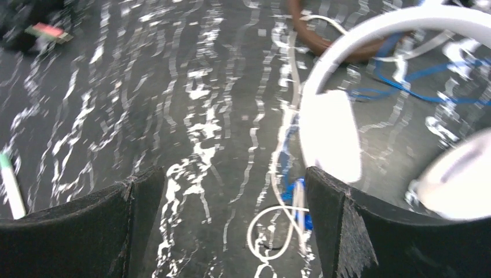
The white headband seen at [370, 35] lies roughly 195 millimetres from the fingertips.
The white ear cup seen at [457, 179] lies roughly 193 millimetres from the fingertips.
